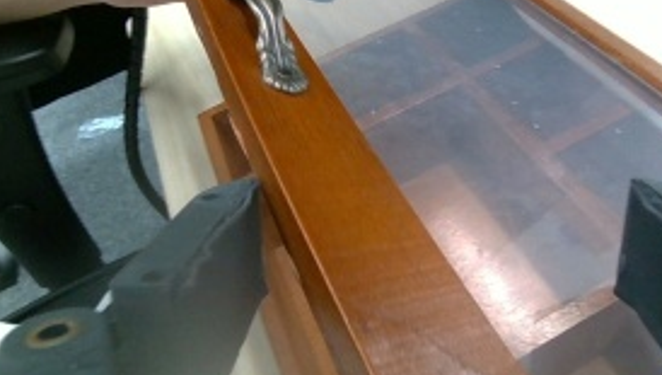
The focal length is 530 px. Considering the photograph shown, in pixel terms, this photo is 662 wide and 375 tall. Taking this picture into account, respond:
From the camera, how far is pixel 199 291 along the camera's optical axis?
0.257ft

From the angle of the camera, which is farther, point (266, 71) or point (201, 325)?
point (266, 71)

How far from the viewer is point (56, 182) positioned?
0.505 meters

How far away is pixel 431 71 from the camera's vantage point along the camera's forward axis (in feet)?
0.680

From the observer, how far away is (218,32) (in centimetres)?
15.9

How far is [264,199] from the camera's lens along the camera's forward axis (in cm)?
12.6

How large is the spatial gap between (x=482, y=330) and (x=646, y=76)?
206 mm

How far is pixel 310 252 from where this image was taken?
89 mm

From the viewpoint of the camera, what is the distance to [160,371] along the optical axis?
0.075m

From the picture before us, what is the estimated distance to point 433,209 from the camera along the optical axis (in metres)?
0.147

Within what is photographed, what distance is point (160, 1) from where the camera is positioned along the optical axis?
1.205ft

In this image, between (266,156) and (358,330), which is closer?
(358,330)

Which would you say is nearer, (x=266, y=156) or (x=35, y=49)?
(x=266, y=156)

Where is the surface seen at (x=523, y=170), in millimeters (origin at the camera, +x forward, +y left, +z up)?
(172, -65, 6)

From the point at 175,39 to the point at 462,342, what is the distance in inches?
17.63

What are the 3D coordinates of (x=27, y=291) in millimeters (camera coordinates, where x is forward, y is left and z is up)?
(1388, 736, -255)

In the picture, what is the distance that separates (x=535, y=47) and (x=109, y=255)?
4.361 ft

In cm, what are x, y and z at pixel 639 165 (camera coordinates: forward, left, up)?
(18.4, -11.6, 0.8)

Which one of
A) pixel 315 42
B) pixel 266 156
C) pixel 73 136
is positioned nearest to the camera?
pixel 266 156

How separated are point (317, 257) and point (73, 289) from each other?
49.7 cm

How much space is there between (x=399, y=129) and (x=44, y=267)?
474mm

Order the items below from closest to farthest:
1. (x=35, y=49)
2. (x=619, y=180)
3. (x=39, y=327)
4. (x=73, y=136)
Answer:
(x=39, y=327)
(x=619, y=180)
(x=35, y=49)
(x=73, y=136)

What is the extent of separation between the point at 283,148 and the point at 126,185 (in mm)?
1530
